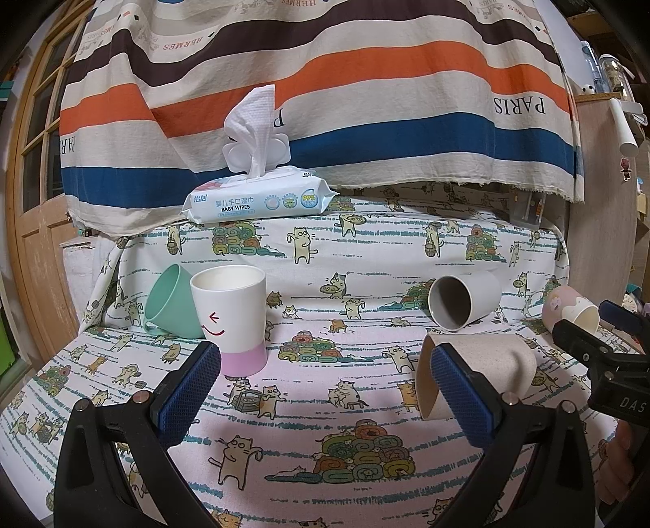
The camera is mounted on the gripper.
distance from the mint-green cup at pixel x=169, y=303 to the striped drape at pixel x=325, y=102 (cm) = 37.0
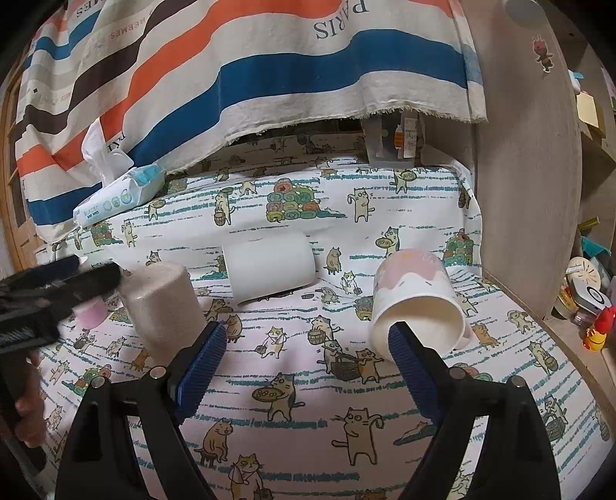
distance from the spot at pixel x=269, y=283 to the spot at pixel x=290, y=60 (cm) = 30.2
